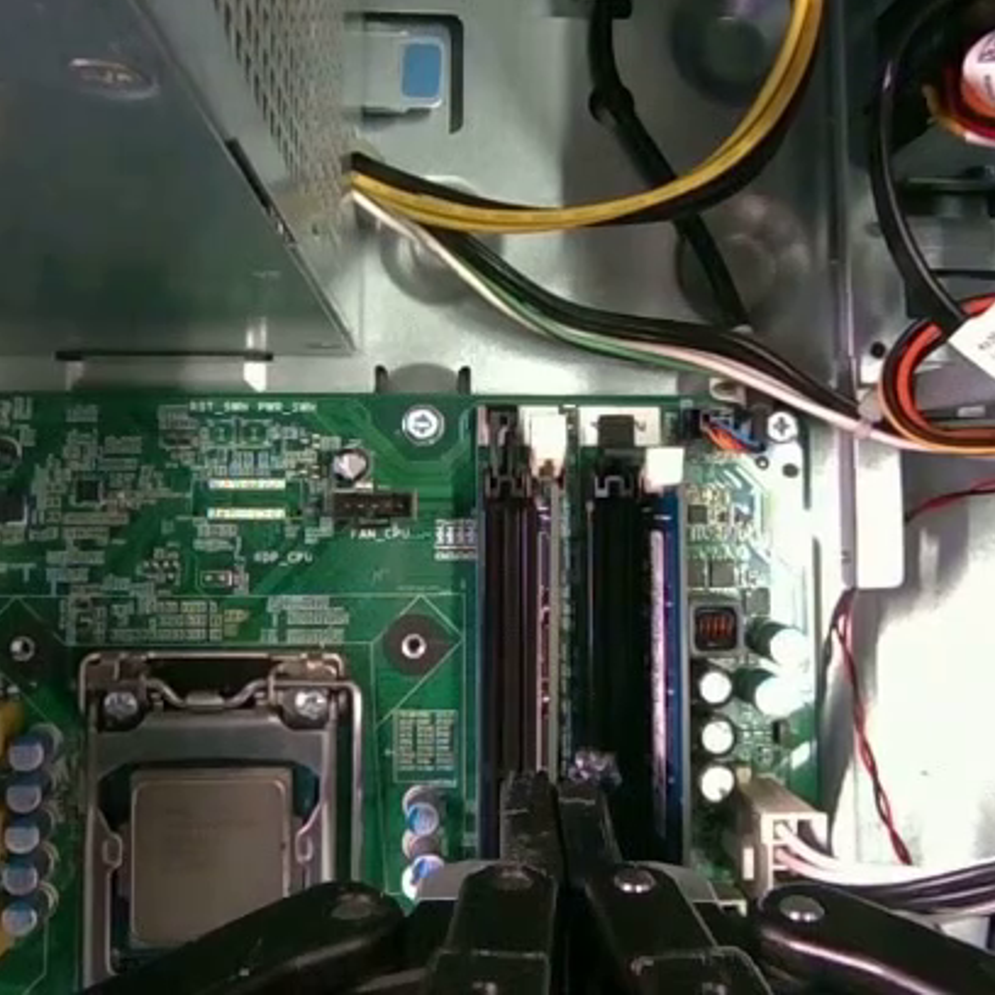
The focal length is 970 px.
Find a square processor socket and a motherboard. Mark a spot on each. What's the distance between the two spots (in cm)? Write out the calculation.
Square processor socket: at (208, 825), depth ≈ 17.9 cm
Motherboard: at (93, 671), depth ≈ 18.4 cm
Gap across the image ≈ 3.6 cm
Depth gap = 18.4 - 17.9 = 0.5 cm
Distance = sqrt(gap across the image^2 + depth gap^2) = sqrt(3.6^2 + 0.5^2) = 3.6 cm
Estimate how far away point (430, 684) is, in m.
0.189
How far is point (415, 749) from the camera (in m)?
0.188
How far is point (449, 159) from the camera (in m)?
0.208
